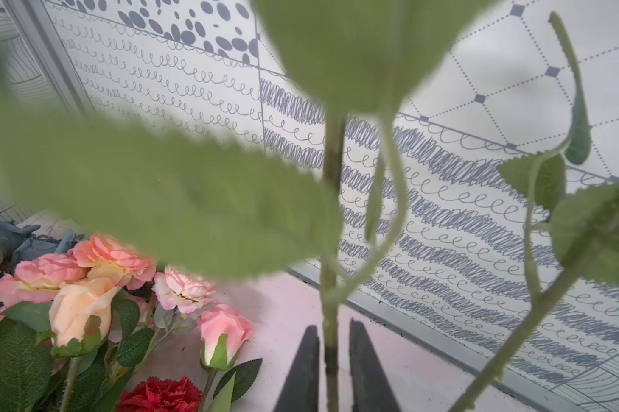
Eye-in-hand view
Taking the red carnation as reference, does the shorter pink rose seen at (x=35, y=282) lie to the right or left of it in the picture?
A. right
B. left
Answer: B.
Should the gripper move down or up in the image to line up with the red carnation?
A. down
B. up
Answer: A.
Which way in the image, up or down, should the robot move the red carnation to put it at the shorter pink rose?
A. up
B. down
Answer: A.
